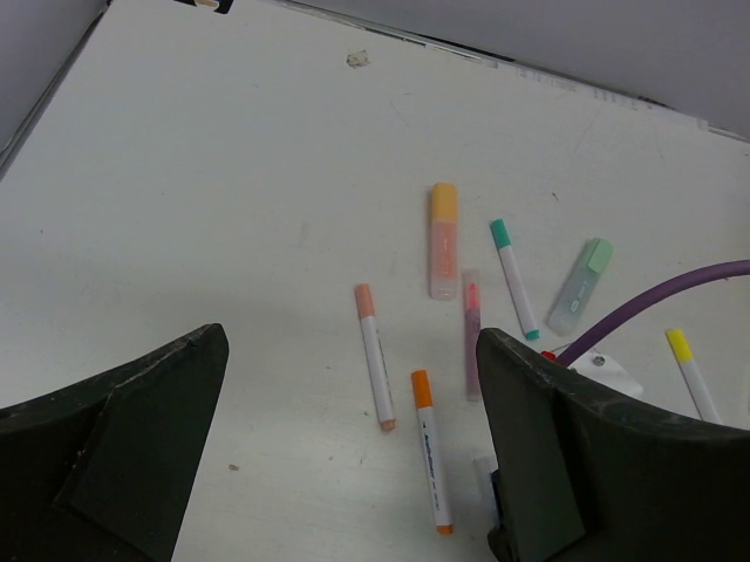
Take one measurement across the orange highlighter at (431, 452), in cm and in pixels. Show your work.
Real span: about 12.2 cm
Opposite edges: (418, 371), (445, 534)
Span in the image = sqrt((445 - 418)^2 + (534 - 371)^2) = 165 px
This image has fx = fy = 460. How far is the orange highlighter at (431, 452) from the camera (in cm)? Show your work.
Depth = focal length * real span / span in the image = 460 * 12.2 / 165 = 34.0 cm
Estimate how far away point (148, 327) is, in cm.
36.0
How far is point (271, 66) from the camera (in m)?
0.492
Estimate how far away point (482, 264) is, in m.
0.441
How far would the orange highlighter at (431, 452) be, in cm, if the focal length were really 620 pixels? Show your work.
Depth = focal length * real span / span in the image = 620 * 12.2 / 165 = 45.8 cm
